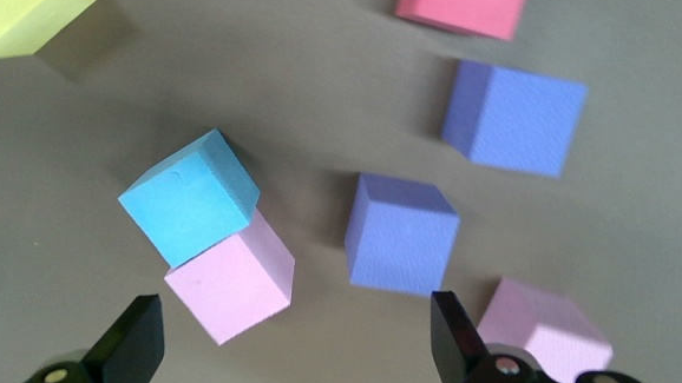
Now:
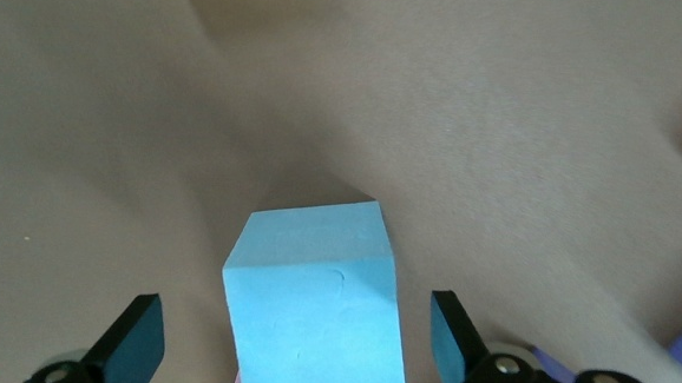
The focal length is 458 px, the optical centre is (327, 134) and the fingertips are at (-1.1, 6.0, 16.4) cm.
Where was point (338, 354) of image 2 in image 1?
[200, 215]
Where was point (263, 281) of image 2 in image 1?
[140, 194]
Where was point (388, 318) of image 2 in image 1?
[215, 184]
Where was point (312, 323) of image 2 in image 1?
[178, 205]
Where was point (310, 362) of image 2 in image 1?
[189, 226]
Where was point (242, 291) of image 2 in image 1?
[133, 205]
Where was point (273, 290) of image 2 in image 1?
[148, 197]
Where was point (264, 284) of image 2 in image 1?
[142, 195]
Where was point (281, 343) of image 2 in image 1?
[169, 222]
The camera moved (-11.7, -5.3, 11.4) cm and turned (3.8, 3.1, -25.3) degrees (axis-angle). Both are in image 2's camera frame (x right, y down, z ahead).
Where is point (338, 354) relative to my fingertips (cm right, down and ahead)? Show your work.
In image 1: (200, 215)
Lens distortion: small
With the camera's turn undone = (200, 215) rotated by (-3.8, -3.1, 25.3) degrees = (142, 178)
Parallax in x = 142 − 338 = -196 px
Pixels from centre = 142 − 327 = -185 px
Depth = (focal length × move right − pixels from centre × move ahead) / parallax = (458 × (-11.7) − (-185) × 11.4) / (-196) = (-5358.6 − (-2109)) / (-196) = -3249.6 / (-196) = 16.6 cm
Right of the camera = (x − centre x) × depth / focal length = (338 − 327) × 16.6 / 458 = 0.4 cm
Down from the camera = (y − centre y) × depth / focal length = (354 − 134) × 16.6 / 458 = 8.0 cm
From the fingertips = (right, down, depth) − fingertips = (0.4, 8.0, 16.6) − (-1.1, 6.0, 16.4) = (1.5, 2.0, 0.2) cm
Between the fingers? no
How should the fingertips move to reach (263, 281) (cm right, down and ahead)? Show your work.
In image 1: (140, 194)
Lens distortion: small
With the camera's turn undone = (140, 194) rotated by (-3.8, -3.1, 25.3) degrees = (95, 132)
Parallax in x = 95 − 263 = -168 px
Pixels from centre = 95 − 327 = -232 px
Depth = (focal length × move right − pixels from centre × move ahead) / parallax = (458 × (-11.7) − (-232) × 11.4) / (-168) = (-5358.6 − (-2644.8)) / (-168) = -2713.8 / (-168) = 16.2 cm
Right of the camera = (x − centre x) × depth / focal length = (263 − 327) × 16.2 / 458 = -2.3 cm
Down from the camera = (y − centre y) × depth / focal length = (281 − 134) × 16.2 / 458 = 5.2 cm
From the fingertips = (right, down, depth) − fingertips = (-2.3, 5.2, 16.2) − (-1.1, 6.0, 16.4) = (-1.2, -0.8, -0.2) cm
Between the fingers? yes
